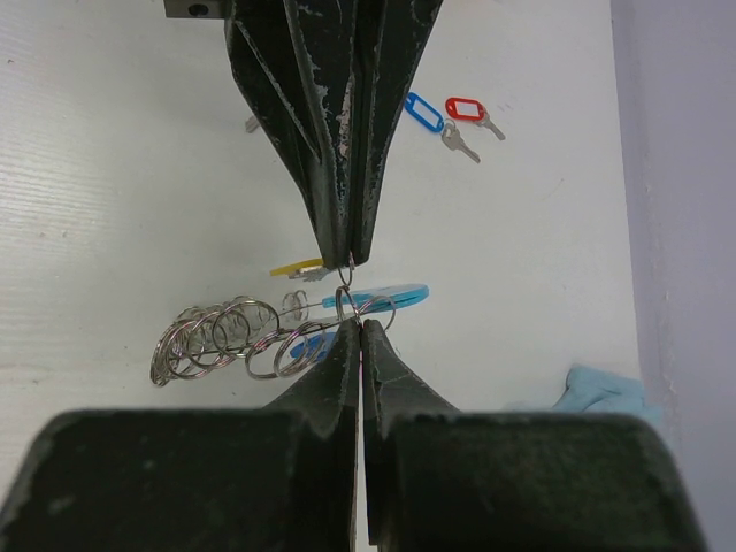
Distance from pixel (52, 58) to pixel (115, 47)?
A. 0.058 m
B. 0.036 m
B
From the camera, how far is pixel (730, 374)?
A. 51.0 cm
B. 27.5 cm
A
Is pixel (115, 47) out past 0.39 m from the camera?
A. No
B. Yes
A
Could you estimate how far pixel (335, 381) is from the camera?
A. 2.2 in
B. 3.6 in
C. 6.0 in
B
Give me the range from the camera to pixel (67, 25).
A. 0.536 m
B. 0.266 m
B
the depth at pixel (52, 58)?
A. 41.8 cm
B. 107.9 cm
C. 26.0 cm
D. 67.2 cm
C
